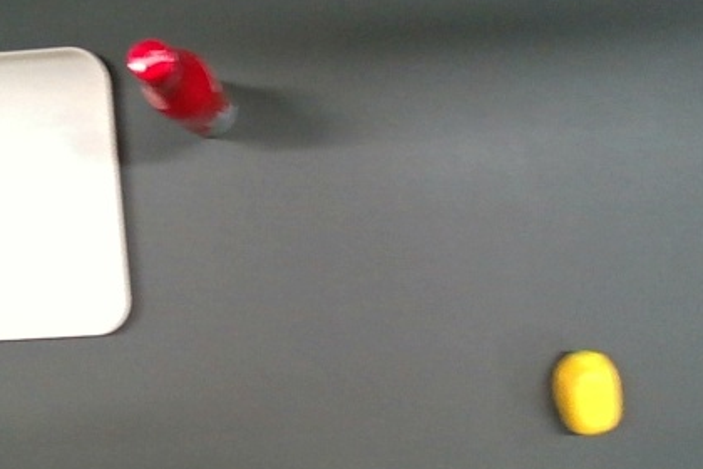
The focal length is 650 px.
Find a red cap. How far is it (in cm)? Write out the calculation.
Pixel: (151, 59)
Endpoints: (137, 44), (169, 76)
Apparent size = √((169 − 137)² + (76 − 44)²) = 45 px
Physical size ≈ 2.9 cm
Depth = focal length × physical size ÷ apparent size = 650 × 2.9 ÷ 45 = 41.9 cm
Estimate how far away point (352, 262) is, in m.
0.609
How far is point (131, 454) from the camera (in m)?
0.642
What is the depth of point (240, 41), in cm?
58.6
